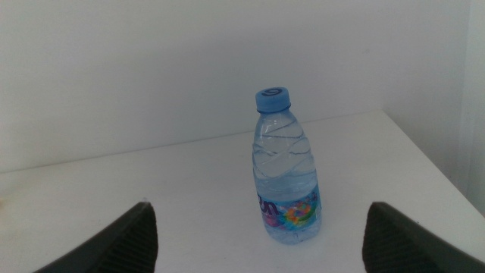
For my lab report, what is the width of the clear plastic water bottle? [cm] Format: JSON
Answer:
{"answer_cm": 6.1}
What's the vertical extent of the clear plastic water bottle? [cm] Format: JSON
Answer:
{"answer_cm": 16.5}
